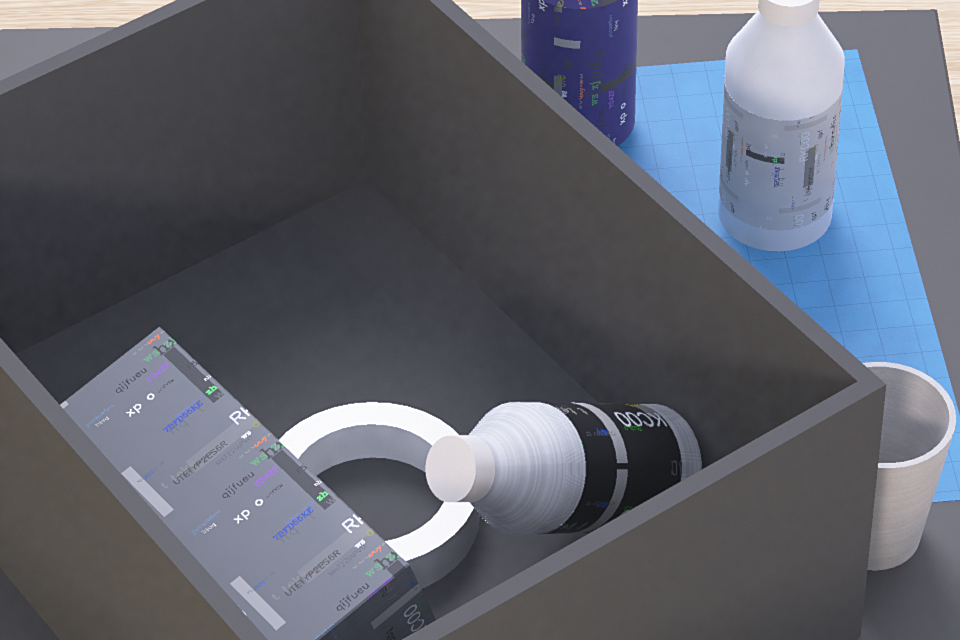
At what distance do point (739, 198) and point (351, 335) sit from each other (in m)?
0.212

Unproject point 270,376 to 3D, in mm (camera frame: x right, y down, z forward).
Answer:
(-105, 28, 1709)

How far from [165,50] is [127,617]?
0.310m

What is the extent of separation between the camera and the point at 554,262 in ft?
5.462

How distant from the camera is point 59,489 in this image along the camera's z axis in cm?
149.1

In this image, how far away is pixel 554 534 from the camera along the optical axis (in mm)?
1633

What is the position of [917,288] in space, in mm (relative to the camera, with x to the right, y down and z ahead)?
(224, -16, 1750)

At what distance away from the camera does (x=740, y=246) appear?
1.774 metres

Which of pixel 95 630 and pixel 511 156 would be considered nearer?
pixel 95 630

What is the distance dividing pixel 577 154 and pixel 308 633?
0.275 m

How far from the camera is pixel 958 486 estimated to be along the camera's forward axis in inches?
65.15

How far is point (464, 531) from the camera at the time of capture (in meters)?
1.611

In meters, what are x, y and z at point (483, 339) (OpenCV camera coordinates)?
(0.002, 0.010, 1.725)

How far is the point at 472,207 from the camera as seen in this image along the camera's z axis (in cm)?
171.5

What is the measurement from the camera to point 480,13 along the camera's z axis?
290.8 cm

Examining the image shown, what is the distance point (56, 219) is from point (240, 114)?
109mm

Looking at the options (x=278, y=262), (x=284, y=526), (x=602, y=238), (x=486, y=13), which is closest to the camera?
(x=284, y=526)

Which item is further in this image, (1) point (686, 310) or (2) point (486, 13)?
(2) point (486, 13)

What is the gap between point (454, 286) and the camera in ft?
5.747

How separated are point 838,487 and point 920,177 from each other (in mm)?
355

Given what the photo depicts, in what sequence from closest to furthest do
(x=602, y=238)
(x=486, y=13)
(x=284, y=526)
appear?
(x=284, y=526), (x=602, y=238), (x=486, y=13)

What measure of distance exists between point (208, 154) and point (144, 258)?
2.53 inches
